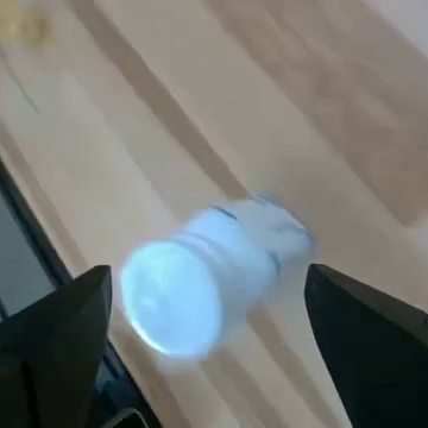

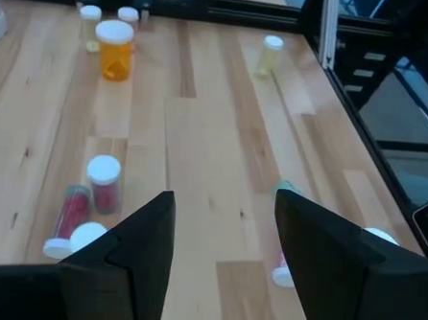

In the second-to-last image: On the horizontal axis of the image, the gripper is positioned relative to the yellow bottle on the right.
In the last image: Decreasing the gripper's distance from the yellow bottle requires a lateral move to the left.
